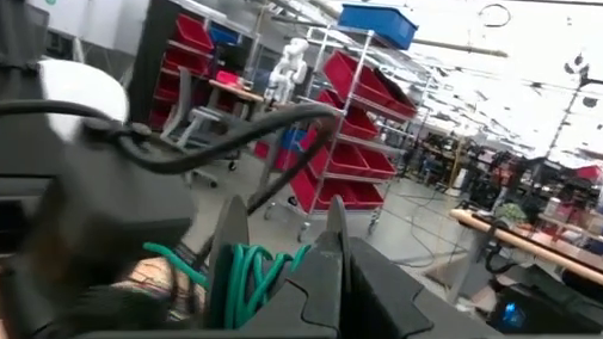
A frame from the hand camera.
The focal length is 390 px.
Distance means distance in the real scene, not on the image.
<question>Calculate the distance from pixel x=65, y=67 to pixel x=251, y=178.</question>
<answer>Roughly 9.4ft in a straight line.</answer>
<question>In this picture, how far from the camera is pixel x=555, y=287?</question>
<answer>6.8ft from the camera.</answer>
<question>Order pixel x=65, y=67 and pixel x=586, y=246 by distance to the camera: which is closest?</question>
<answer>It looks like pixel x=65, y=67 is nearer.</answer>
